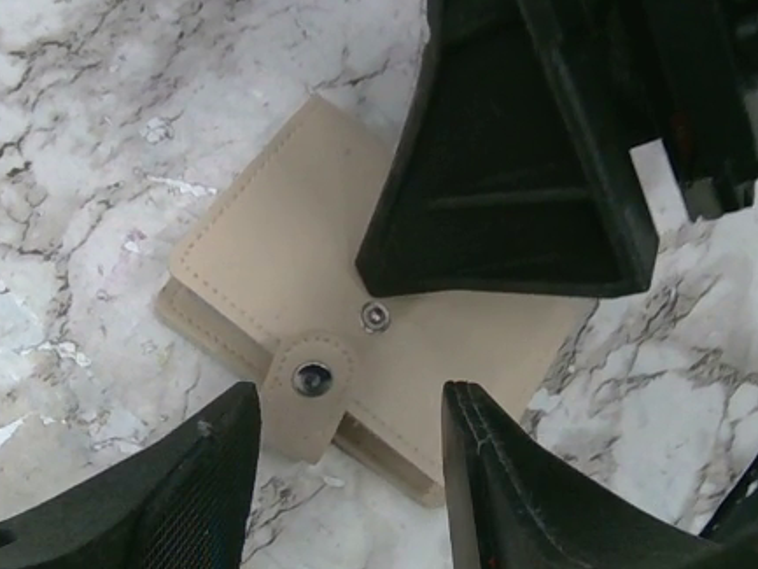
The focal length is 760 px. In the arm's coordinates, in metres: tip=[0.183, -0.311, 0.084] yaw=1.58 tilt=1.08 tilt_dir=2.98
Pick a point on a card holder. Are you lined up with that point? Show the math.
Card holder: at (350, 356)
Spot straight below the gripper: (293, 409)
Error right in the picture ≈ 0.015 m
Error up in the picture ≈ 0.014 m
Picture right, in the arm's axes = (cos(yaw), sin(yaw)) = (cos(1.58), sin(1.58)) = (-0.009, 1.000)
Picture up, in the arm's axes = (-sin(yaw), cos(yaw)) = (-1.000, -0.009)
Move = error right * picture right + error up * picture up = 0.015 * (-0.009, 1.000) + 0.014 * (-1.000, -0.009) = (-0.014, 0.015) m
Target = tip + move = (0.183, -0.311) + (-0.014, 0.015) = (0.169, -0.296) m
Distance to move = sqrt((-0.014)^2 + 0.015^2) = 0.021 m
Lined up (within 0.02 m)? 0.021 >= 0.02, so no
